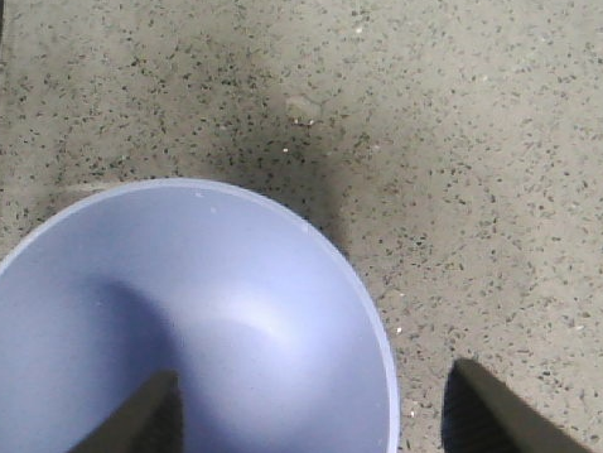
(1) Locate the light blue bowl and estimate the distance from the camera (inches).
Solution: (249, 319), 10.1 inches
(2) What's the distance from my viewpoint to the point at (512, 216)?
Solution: The image puts the point at (512, 216) at a depth of 10.4 inches.
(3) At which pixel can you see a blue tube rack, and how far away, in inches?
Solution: There isn't a blue tube rack in this view.
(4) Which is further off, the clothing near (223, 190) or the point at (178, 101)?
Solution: The camera can't see the clothing from here.
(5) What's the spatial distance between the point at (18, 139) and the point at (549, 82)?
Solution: The vector from the point at (18, 139) to the point at (549, 82) has a length of 9.9 inches.
